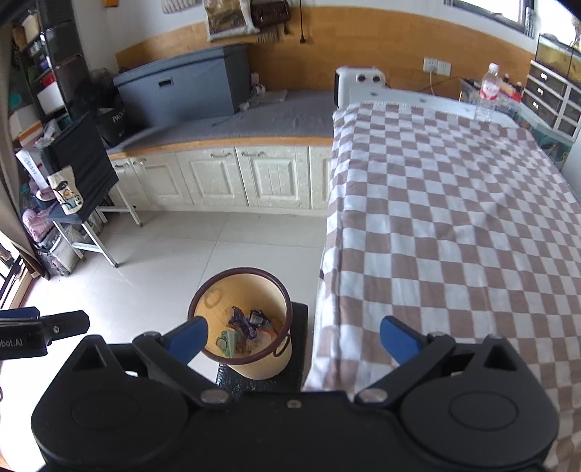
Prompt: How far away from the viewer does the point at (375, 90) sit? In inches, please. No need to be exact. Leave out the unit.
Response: 32

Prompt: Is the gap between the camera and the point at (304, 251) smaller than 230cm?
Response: Yep.

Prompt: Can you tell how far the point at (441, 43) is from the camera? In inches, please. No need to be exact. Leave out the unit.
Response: 39

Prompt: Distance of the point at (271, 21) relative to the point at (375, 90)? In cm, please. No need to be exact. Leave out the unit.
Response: 78

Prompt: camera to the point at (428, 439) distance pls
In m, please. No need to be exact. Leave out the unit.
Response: 0.04

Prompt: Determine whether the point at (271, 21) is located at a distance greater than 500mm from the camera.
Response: Yep.

